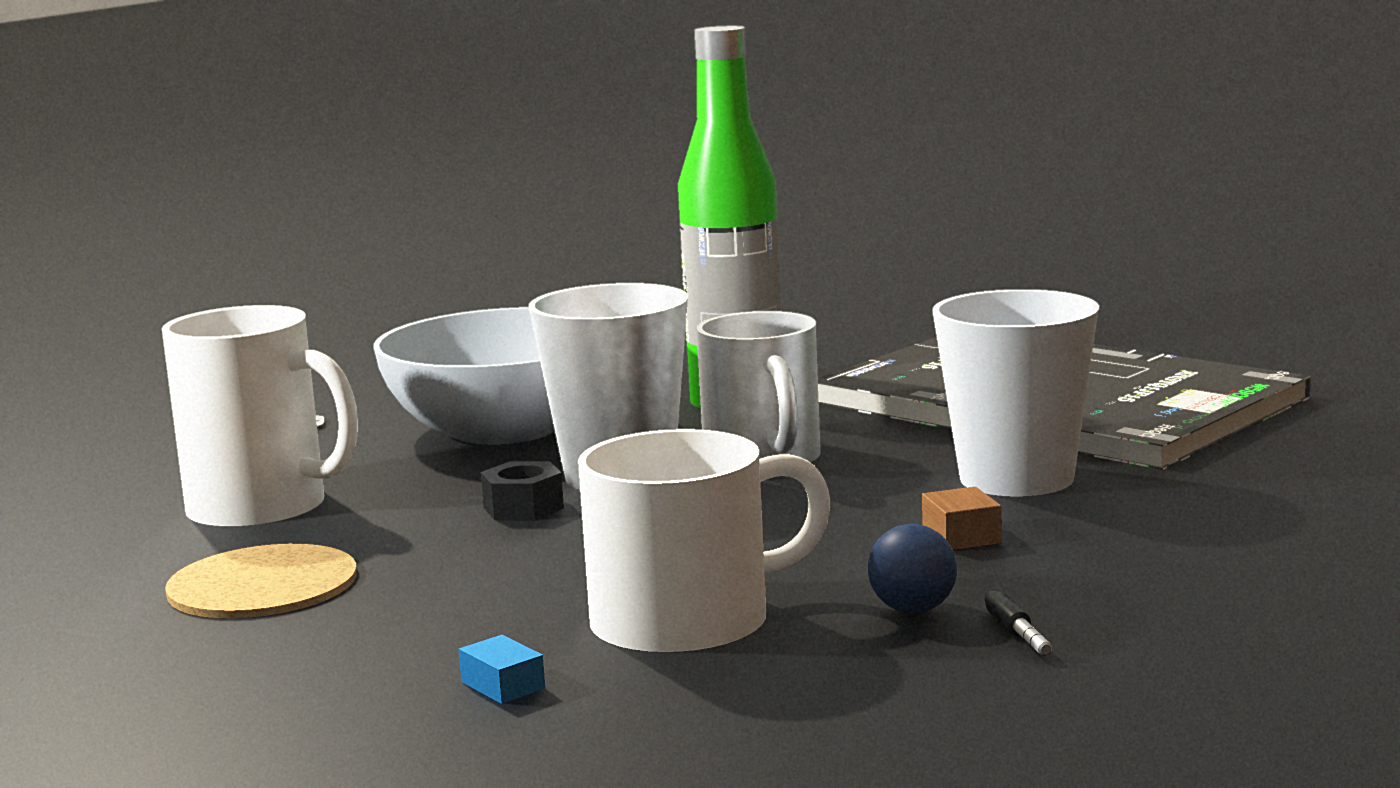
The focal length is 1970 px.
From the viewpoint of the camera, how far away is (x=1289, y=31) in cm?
325.7

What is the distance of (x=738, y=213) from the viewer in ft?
3.897

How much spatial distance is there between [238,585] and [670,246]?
0.845 metres

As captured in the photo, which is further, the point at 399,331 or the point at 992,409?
the point at 399,331

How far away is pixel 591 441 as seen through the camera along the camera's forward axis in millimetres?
1066

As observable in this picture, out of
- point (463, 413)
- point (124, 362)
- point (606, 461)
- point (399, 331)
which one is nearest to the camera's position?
point (606, 461)

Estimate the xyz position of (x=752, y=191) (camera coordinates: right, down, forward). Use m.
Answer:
(0.032, -0.122, 1.188)

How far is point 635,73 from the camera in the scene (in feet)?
10.351

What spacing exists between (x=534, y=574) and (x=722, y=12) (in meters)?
3.432

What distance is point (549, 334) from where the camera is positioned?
41.49 inches

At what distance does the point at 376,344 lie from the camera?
3.893 feet

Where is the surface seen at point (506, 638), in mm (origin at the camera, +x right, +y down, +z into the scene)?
(-82, 104, 841)

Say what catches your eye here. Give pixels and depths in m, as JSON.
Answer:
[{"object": "mug", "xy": [252, 414], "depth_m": 1.040}, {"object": "block", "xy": [963, 517], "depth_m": 0.958}]

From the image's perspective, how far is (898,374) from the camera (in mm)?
1230

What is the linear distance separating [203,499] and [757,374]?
1.004 feet

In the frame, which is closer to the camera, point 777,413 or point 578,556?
point 578,556

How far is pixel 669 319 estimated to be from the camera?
105.4 centimetres

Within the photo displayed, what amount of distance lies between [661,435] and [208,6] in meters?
4.804
